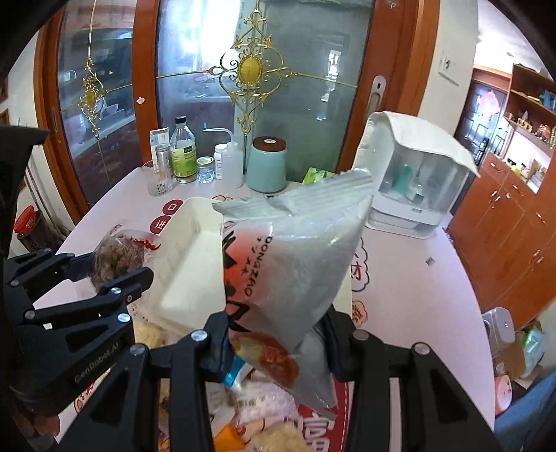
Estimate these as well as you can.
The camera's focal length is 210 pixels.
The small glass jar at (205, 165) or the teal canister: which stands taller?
The teal canister
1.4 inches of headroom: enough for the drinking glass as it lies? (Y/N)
N
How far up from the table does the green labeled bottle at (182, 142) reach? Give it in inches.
Around 7 inches
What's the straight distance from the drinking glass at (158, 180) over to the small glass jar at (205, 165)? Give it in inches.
Around 6 inches
